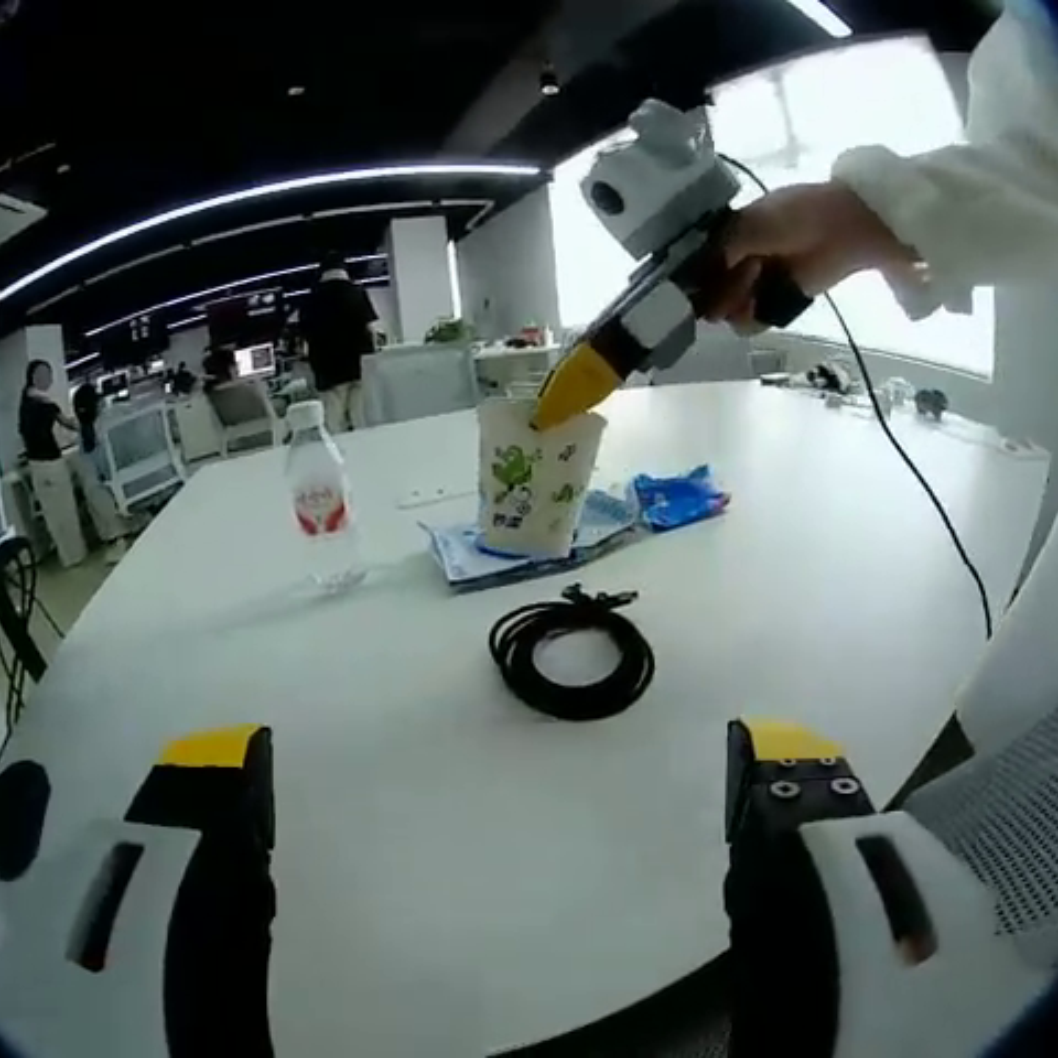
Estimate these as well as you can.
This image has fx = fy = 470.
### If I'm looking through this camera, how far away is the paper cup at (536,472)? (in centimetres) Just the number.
23.8

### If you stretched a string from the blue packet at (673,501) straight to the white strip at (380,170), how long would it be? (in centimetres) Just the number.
454.9

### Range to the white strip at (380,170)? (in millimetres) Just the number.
3351

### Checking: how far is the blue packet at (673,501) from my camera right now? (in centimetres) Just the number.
51.8

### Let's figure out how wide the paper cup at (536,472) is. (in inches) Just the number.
2.3

